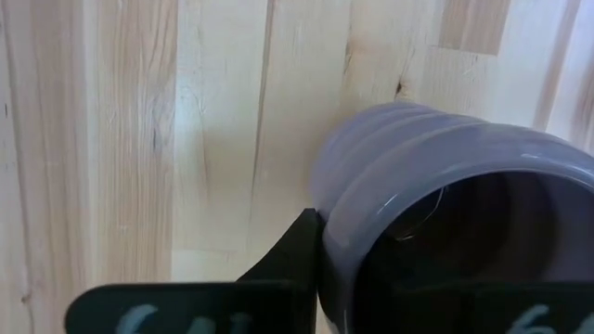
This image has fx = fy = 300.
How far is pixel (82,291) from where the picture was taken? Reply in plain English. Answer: Roughly 17 cm from the viewpoint.
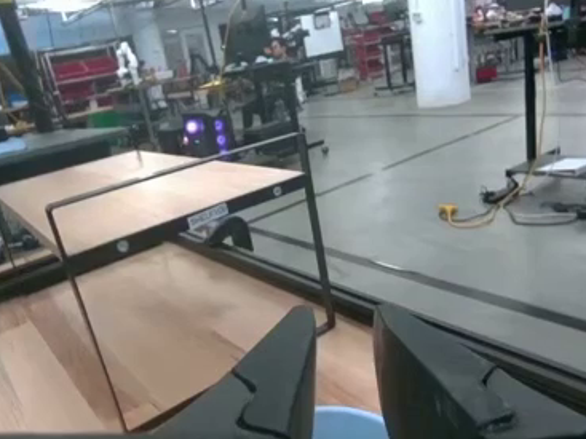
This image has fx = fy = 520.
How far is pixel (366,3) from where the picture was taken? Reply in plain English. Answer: Roughly 548 cm from the viewpoint.
